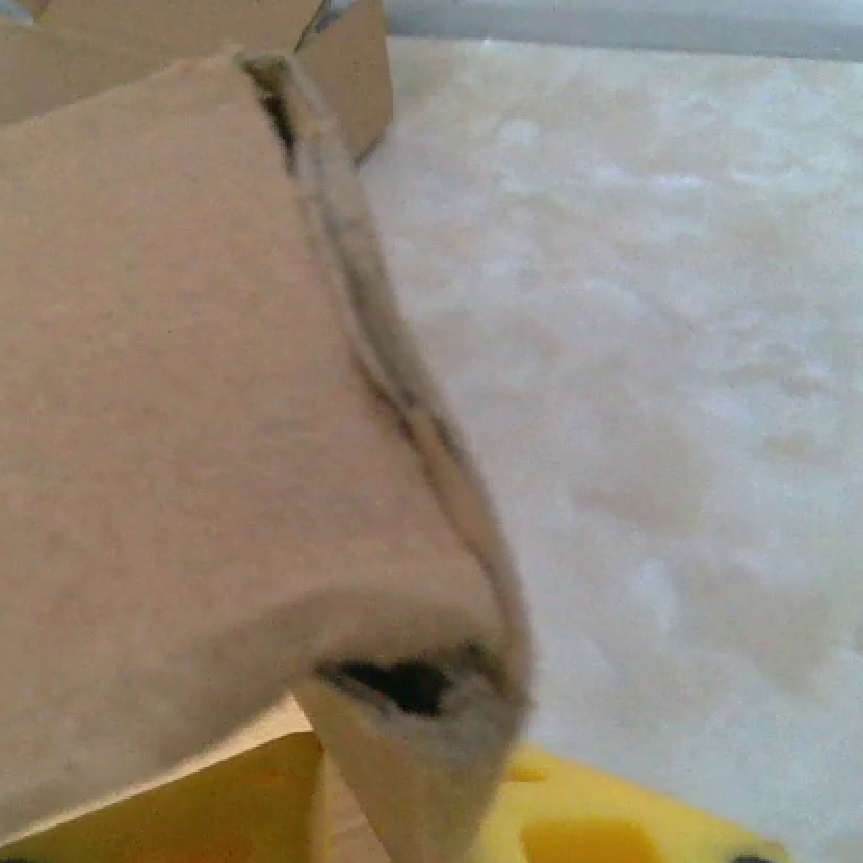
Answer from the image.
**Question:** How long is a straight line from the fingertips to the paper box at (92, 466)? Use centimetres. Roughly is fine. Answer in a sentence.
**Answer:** The paper box at (92, 466) sits 6 centimetres from the gripper's fingertips.

